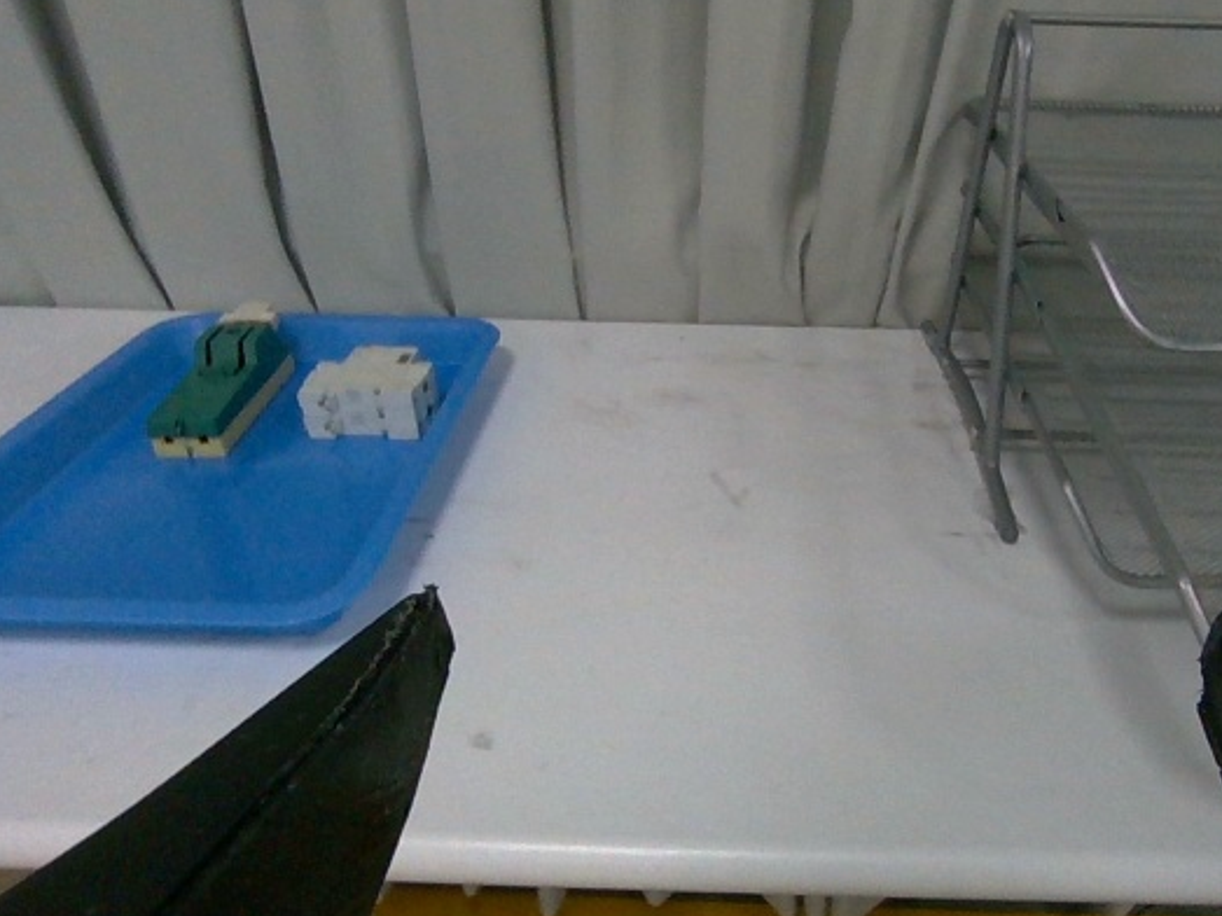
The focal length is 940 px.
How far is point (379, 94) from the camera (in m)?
0.662
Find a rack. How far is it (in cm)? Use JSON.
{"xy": [1001, 276], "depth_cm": 54.5}
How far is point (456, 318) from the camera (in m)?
0.732
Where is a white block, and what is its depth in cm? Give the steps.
Position in the image: (365, 396)
Edges: (297, 393), (438, 393)
Apparent size = 438 - 297 = 141 px
Physical size ≈ 8.9 cm
Depth = focal length · physical size / apparent size = 940 · 8.9 / 141 = 59.3 cm
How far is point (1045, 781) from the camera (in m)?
0.397
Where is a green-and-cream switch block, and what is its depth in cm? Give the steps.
Position in the image: (220, 389)
Edges: (170, 457), (272, 320)
Apparent size = √((272 - 170)² + (457 - 320)²) = 171 px
Physical size ≈ 12.0 cm
Depth = focal length · physical size / apparent size = 940 · 12.0 / 171 = 66.0 cm
